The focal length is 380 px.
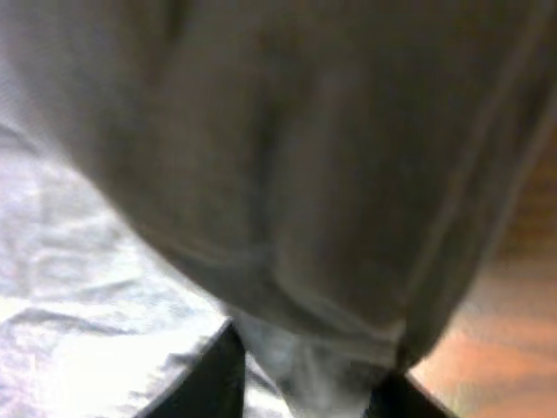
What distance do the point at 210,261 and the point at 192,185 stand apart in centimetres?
2.1

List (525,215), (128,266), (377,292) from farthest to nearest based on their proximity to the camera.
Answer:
(128,266)
(377,292)
(525,215)

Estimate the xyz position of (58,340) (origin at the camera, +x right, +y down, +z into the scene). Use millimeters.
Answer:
(-78, 47, 136)

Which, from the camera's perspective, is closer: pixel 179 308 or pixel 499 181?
pixel 499 181

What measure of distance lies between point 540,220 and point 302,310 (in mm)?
56

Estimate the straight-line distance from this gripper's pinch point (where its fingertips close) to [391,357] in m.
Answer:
0.027

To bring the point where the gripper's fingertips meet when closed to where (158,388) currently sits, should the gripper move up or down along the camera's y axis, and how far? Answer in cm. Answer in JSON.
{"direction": "down", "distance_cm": 3.0}

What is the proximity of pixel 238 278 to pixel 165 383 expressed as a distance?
0.211 ft

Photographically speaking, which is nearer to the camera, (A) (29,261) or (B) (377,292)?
(B) (377,292)

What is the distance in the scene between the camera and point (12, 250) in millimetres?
118

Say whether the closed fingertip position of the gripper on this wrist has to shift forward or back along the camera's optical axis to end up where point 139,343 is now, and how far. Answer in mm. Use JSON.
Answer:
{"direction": "forward", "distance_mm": 30}

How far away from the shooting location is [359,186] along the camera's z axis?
0.076 metres

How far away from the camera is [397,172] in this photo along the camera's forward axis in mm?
73

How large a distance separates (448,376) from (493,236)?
0.162ft

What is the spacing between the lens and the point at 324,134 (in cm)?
7.3

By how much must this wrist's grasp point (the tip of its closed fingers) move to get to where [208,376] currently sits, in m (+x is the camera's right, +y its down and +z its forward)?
(-0.015, -0.006, -0.031)

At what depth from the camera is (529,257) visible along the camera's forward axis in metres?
0.070

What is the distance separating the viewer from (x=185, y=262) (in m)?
0.100

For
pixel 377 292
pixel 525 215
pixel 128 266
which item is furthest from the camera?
pixel 128 266

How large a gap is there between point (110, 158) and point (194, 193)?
0.022 metres

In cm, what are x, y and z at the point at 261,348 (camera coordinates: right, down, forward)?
(-0.5, 4.0, 10.7)

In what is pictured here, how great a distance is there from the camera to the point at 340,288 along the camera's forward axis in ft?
0.290

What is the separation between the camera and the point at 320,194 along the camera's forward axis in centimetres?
7.9

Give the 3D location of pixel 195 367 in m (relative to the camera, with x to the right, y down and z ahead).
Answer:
(-0.015, 0.028, 0.068)

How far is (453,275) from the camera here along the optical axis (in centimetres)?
8.0

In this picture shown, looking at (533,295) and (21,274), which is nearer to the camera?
(533,295)

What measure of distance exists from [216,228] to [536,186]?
6.7 centimetres
